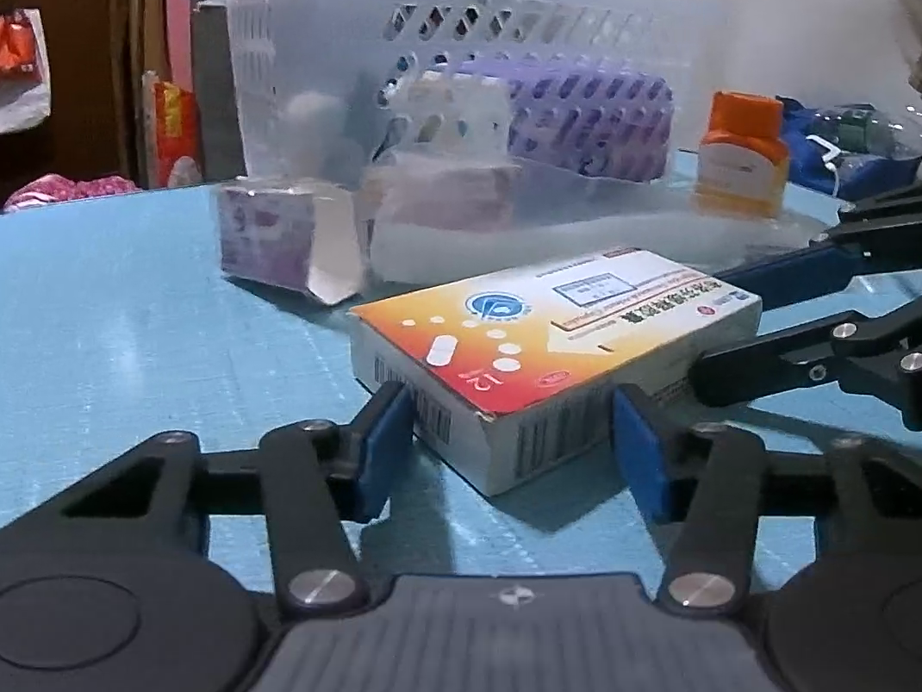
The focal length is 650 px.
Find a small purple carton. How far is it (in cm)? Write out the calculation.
Position in the image: (283, 243)
Edges: (291, 291), (293, 183)
Apparent size = √((293 − 291)² + (291 − 183)²) = 108 px
Actual size ≈ 4.0 cm
Depth = focal length × actual size / apparent size = 650 × 4.0 / 108 = 24.1 cm
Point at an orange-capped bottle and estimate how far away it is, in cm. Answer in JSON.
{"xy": [741, 157], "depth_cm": 32.3}
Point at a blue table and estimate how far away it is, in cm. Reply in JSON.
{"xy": [80, 346], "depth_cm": 18.8}
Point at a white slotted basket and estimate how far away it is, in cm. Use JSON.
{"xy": [442, 53], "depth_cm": 26.6}
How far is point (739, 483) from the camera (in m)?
0.085
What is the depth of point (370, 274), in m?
0.238
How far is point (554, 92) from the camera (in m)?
0.312
